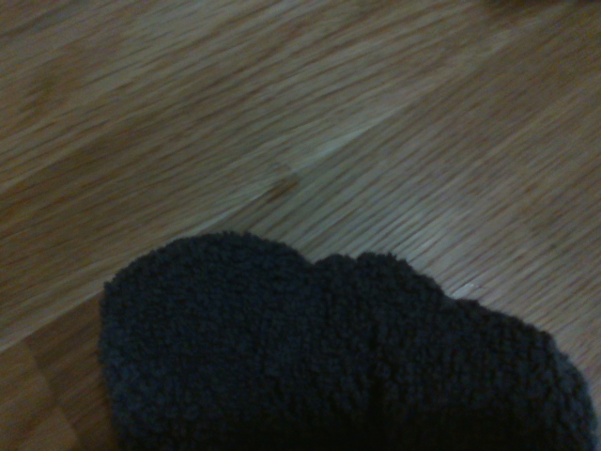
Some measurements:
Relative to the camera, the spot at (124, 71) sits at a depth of 23 centimeters.
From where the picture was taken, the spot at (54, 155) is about 22 centimeters away.
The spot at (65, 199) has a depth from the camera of 21 centimeters.
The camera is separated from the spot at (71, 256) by 21 centimeters.
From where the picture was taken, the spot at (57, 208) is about 21 centimeters away.
